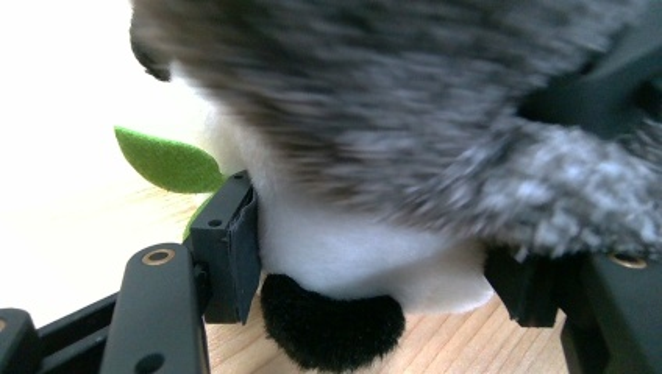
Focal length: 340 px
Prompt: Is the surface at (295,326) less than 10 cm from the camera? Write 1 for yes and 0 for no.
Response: 1

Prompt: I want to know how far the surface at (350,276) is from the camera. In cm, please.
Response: 8.0 cm

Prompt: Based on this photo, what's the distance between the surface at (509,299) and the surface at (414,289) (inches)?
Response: 0.8 in

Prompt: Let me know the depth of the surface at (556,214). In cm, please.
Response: 6.6 cm

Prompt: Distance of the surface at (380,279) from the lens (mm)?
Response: 81 mm

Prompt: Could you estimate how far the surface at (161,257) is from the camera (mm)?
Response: 73 mm

